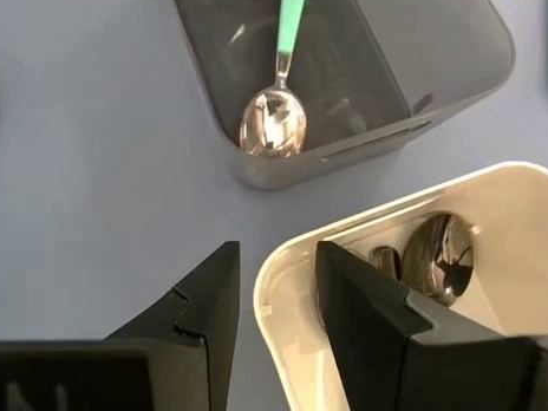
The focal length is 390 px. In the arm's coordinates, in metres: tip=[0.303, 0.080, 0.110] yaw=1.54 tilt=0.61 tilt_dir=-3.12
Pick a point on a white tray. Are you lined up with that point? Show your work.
White tray: at (536, 233)
Spot straight below the gripper: (277, 282)
Offset right in the image ≈ 0.118 m
Offset up in the image ≈ 0.021 m
Image right, in the arm's axes = (cos(yaw), sin(yaw)) = (cos(1.54), sin(1.54)) = (0.031, 1.000)
Image up, in the arm's axes = (-sin(yaw), cos(yaw)) = (-1.000, 0.031)
Move = offset right · image right + offset up · image up = 0.118 · (0.031, 1.000) + 0.021 · (-1.000, 0.031) = (-0.017, 0.119) m
Target = tip + move = (0.303, 0.080) + (-0.017, 0.119) = (0.286, 0.199) m
Distance to move = √((-0.017)² + 0.119²) = 0.120 m
Lined up (within 0.02 m)? 0.120 ≥ 0.02, so no
